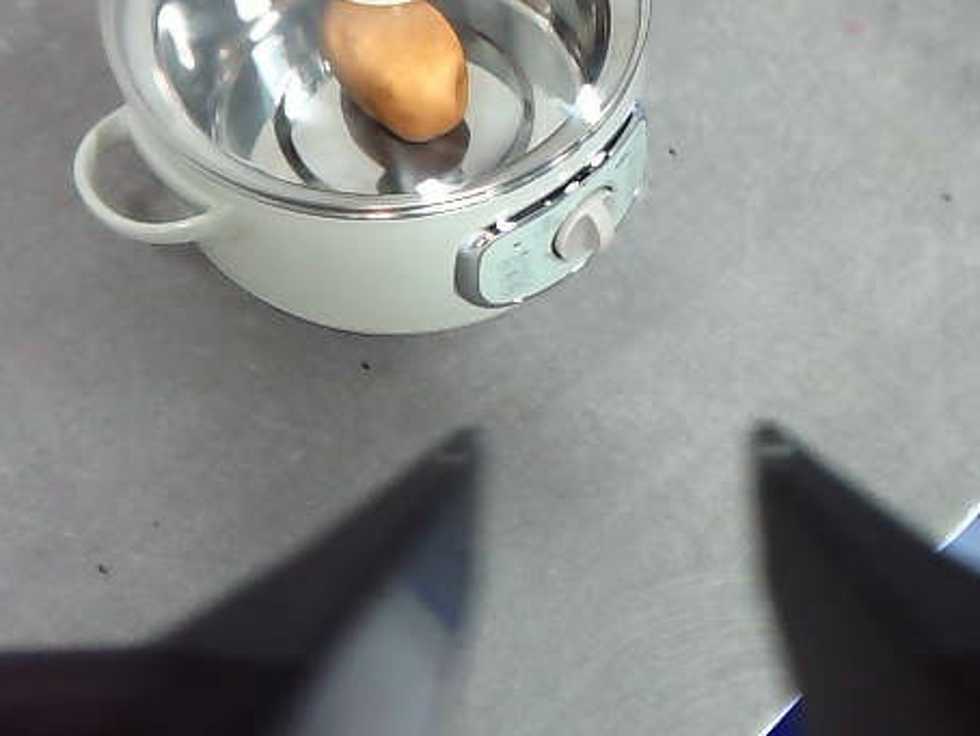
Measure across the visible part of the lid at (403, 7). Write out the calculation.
True size ≈ 23.3 cm
Edge pixels: (102, 7), (646, 7)
Size in pixels = 646 − 102 = 544 px
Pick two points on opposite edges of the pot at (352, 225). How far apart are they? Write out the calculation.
True size ≈ 22.8 cm
Edge pixels: (102, 23), (635, 105)
Size in pixels = √((635 − 102)² + (105 − 23)²) = 539 px
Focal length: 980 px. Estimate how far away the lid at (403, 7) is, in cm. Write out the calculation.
Distance = focal length × true size ÷ size in pixels = 980 × 23.3 ÷ 544 = 42.0 cm
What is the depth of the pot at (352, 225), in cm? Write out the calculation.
Distance = focal length × true size ÷ size in pixels = 980 × 22.8 ÷ 539 = 41.5 cm
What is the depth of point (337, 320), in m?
0.47
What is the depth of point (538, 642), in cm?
45.0
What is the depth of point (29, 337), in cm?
49.7
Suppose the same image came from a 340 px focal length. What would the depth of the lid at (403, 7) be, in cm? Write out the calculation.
Distance = focal length × true size ÷ size in pixels = 340 × 23.3 ÷ 544 = 14.6 cm
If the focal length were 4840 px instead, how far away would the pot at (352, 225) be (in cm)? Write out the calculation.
Distance = focal length × true size ÷ size in pixels = 4840 × 22.8 ÷ 539 = 204.7 cm
